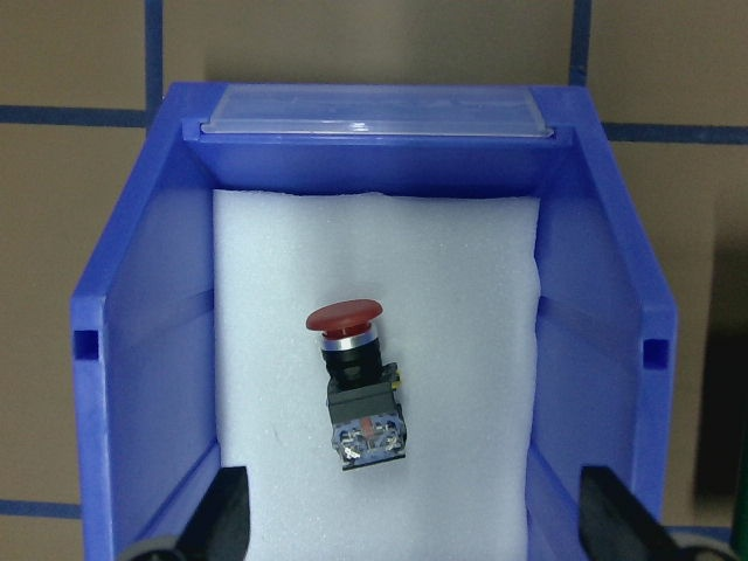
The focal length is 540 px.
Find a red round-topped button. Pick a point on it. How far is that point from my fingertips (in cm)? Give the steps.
Where the fingertips would meet: at (419, 477), depth ≈ 16.0 cm
Red round-topped button: at (341, 320), depth ≈ 25.8 cm
Forward = object depth − fingertip depth = 25.8 − 16.0 = 9.8 cm
Right of the fingertips ≈ -2.9 cm
Down from the fingertips ≈ -3.9 cm
Straight-line distance = √(forward² + right² + down²) = √(9.8² + (-2.9)² + (-3.9)²) = 10.9 cm
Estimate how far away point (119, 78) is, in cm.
29.4
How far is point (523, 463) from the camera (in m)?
0.289
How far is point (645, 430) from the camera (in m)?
0.188
